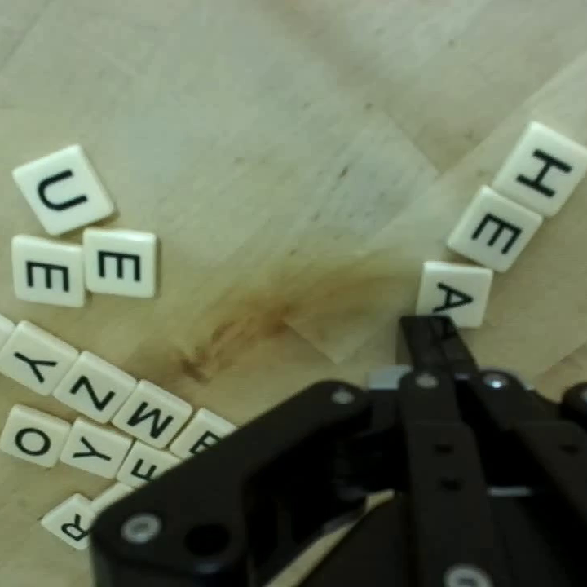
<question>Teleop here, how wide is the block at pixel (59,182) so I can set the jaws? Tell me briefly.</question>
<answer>Measured across, the block at pixel (59,182) comes to 1.9 cm.</answer>
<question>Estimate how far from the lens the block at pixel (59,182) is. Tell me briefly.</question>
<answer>Along the camera's viewing axis, the block at pixel (59,182) is 15.0 cm out.</answer>
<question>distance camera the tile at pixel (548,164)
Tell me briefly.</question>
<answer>Relative to the camera, the tile at pixel (548,164) sits at a depth of 15.1 cm.</answer>
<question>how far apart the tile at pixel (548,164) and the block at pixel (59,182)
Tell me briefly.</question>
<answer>The distance from the tile at pixel (548,164) to the block at pixel (59,182) is 12.3 cm.</answer>
